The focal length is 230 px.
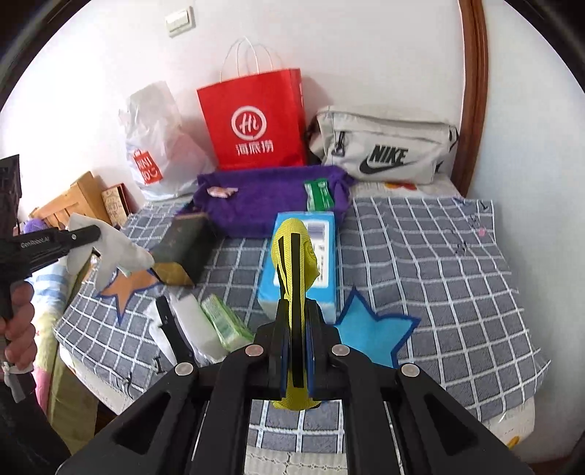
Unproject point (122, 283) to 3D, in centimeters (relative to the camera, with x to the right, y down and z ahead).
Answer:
(-35.8, 7.1, 35.6)

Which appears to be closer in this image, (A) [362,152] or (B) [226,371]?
(B) [226,371]

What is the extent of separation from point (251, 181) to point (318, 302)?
0.398 meters

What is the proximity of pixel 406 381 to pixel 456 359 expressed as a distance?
248mm

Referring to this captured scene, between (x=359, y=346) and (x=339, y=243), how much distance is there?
0.177 m

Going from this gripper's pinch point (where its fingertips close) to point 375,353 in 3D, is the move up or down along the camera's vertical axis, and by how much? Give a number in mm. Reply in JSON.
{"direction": "down", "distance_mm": 87}

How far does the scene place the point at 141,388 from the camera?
21.3cm

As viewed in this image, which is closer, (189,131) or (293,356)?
(293,356)

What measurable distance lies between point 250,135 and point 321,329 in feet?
1.670

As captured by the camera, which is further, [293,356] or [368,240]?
[368,240]

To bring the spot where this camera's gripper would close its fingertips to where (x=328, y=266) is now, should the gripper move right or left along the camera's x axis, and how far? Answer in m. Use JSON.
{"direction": "right", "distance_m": 0.037}

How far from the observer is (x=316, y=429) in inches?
7.15

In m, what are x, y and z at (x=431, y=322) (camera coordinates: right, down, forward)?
(0.179, 0.098, 0.250)

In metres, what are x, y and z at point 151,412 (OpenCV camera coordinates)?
(-0.041, 0.047, 0.041)

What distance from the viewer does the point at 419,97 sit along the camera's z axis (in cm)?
45.1

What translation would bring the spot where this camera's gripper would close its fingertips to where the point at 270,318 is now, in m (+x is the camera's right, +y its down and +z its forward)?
(-0.036, 0.055, 0.155)

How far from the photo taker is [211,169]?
1.847ft

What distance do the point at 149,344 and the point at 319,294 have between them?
10.50 inches

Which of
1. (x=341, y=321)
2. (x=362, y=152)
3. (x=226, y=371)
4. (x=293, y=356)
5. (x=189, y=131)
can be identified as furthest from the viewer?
(x=189, y=131)

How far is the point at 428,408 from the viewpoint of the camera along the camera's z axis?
46 mm

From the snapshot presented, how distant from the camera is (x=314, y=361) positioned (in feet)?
0.225

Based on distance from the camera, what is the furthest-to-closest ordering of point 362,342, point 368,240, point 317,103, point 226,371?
point 317,103, point 368,240, point 362,342, point 226,371

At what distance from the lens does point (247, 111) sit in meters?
0.434

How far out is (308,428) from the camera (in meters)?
0.183

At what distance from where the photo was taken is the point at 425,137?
419 millimetres

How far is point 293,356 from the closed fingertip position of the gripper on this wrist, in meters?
0.044

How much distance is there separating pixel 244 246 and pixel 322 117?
0.342 metres
